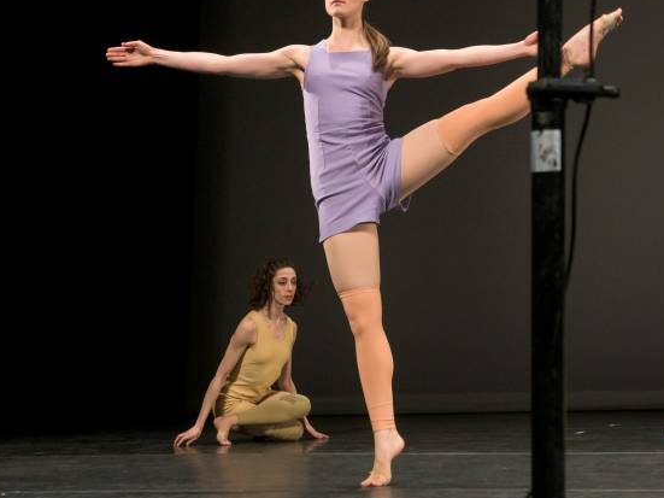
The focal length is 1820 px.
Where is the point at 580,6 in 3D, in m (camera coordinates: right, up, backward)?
(1.26, 1.23, -9.14)

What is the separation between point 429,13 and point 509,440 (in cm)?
288

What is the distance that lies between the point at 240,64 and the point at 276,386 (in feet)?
9.19

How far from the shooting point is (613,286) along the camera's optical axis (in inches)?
375

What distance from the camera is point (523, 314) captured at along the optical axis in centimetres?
958

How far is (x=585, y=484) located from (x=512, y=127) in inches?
164

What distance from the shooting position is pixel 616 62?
31.3 ft

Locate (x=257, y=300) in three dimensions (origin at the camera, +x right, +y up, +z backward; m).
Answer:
(-0.33, -0.23, -8.14)

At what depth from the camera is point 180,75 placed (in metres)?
9.79

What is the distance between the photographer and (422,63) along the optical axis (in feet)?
18.8

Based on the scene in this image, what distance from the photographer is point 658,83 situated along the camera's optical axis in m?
9.48

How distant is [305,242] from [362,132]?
3991 millimetres

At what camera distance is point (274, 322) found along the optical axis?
26.6 feet

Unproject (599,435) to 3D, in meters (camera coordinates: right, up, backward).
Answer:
(1.16, -0.81, -7.88)

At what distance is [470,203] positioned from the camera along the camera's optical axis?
382 inches

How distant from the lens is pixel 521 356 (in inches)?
380

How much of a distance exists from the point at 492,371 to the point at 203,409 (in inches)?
92.6

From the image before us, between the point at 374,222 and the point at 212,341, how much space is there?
4.19 meters
